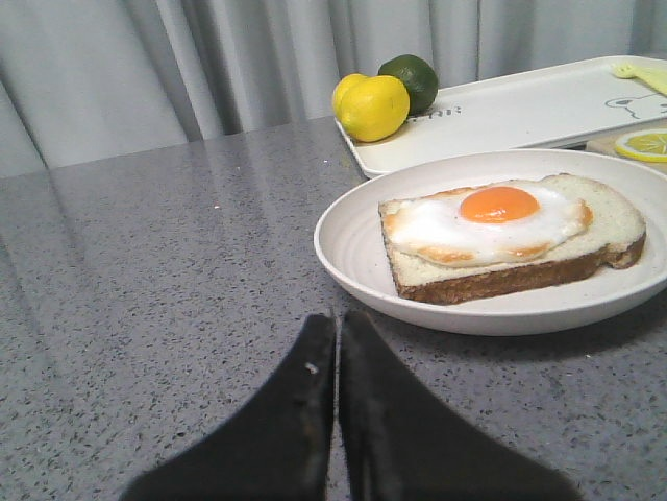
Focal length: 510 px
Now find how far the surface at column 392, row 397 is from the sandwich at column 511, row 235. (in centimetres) Approx. 20.0 cm.
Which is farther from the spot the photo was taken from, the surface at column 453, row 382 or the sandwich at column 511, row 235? The sandwich at column 511, row 235.
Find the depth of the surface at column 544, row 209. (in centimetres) Approx. 28.0 cm.
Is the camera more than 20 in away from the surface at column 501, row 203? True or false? False.
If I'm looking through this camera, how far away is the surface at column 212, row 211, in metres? Approx. 0.442 m.
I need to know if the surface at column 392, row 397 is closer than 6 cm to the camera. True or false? False.
